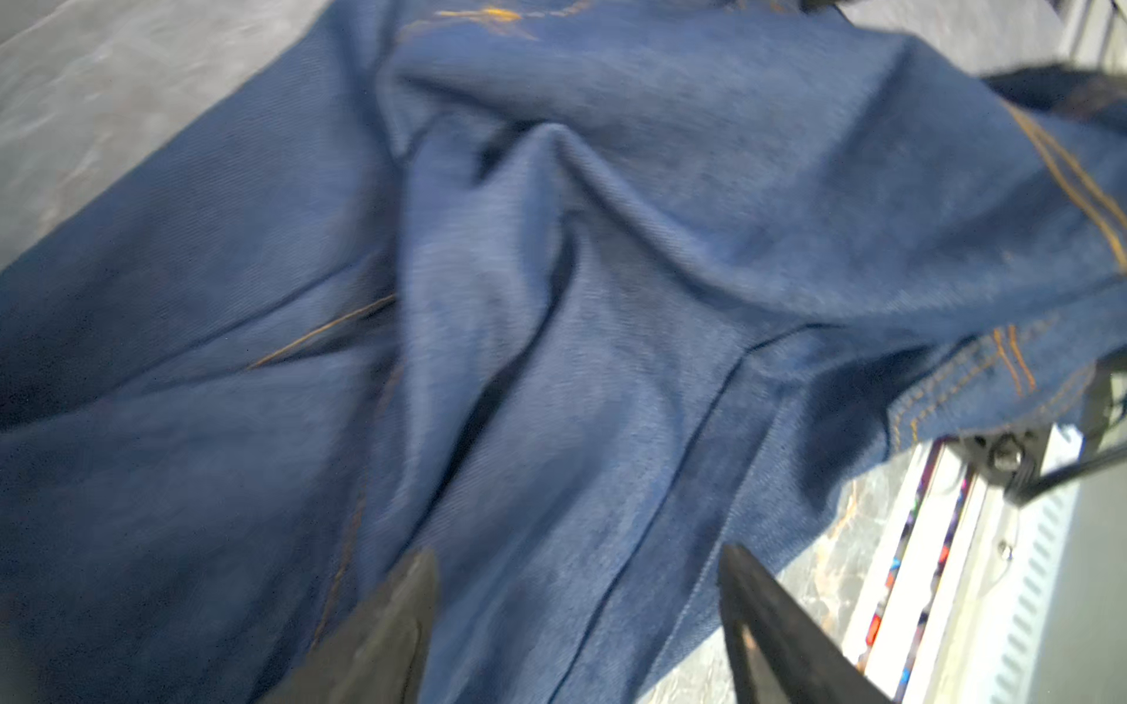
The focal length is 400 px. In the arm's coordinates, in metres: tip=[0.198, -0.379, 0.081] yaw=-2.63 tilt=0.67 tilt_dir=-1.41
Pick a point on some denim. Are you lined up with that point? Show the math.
Denim: pixel (549, 282)
Spot straight below the gripper: (519, 511)
Gap right in the picture ≈ 0.006 m
Gap up in the picture ≈ 0.082 m
Picture right, in the arm's axes = (cos(yaw), sin(yaw)) = (cos(-2.63), sin(-2.63)) = (-0.872, -0.490)
Picture up, in the arm's axes = (-sin(yaw), cos(yaw)) = (0.490, -0.872)
Move = gap right · picture right + gap up · picture up = 0.006 · (-0.872, -0.490) + 0.082 · (0.490, -0.872) = (0.035, -0.074) m
Goal = tip + move = (0.198, -0.379) + (0.035, -0.074) = (0.233, -0.453) m
Length of the move = √(0.035² + (-0.074)²) = 0.082 m
Lined up (within 0.02 m)? 0.082 ≥ 0.02, so no
